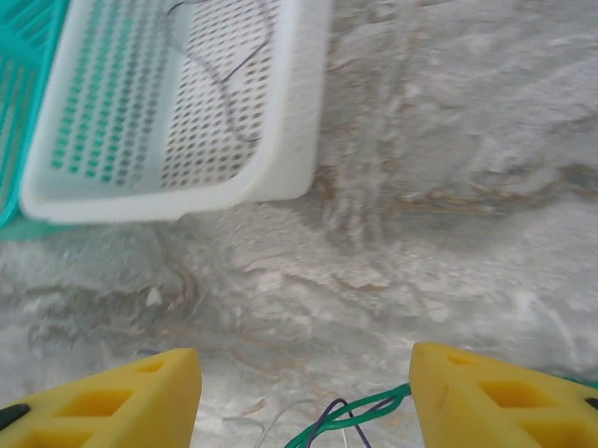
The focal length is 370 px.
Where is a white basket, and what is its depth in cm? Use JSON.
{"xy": [135, 145], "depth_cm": 35.3}
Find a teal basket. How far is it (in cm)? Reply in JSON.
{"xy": [30, 22], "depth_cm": 50.9}
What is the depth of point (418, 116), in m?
0.255
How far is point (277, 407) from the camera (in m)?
0.255
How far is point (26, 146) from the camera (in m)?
0.320
